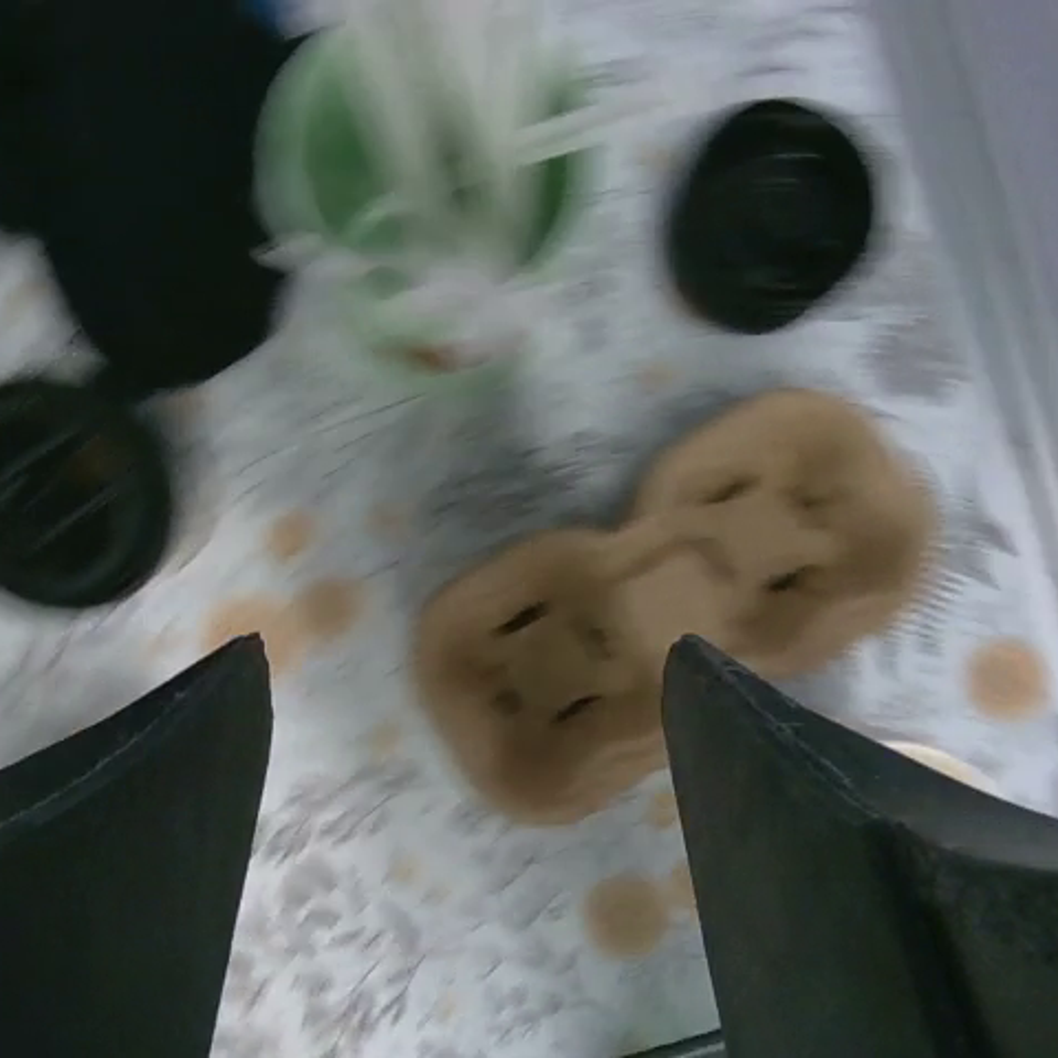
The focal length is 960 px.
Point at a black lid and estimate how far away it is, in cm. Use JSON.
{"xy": [774, 199], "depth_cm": 41.3}
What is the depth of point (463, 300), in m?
0.311
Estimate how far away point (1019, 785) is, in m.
0.458
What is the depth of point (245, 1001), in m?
0.446
